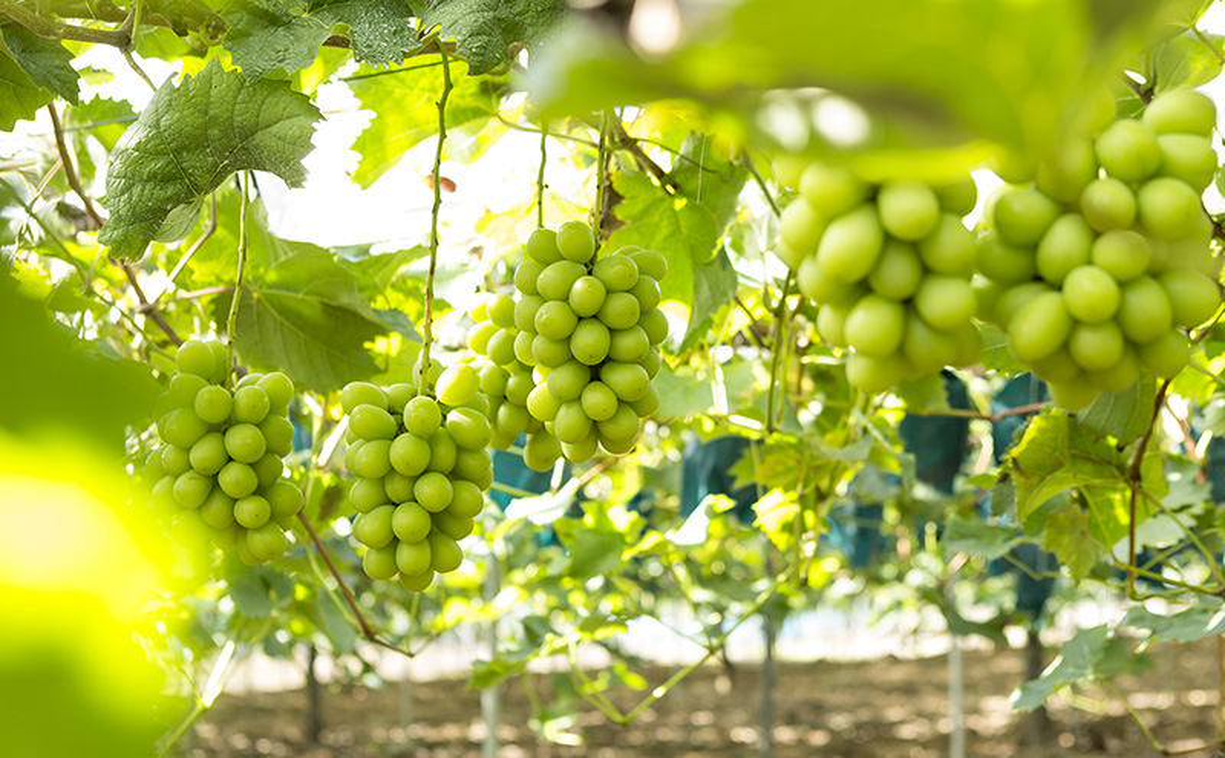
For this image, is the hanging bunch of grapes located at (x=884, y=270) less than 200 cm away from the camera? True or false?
true
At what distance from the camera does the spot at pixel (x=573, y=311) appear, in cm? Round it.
~99 cm
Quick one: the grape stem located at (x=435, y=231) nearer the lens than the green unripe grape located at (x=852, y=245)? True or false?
false
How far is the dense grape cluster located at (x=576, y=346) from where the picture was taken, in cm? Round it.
~98 cm
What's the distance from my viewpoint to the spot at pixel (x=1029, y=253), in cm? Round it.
~74 cm
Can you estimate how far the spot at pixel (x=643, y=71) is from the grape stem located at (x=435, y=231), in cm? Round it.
~52 cm
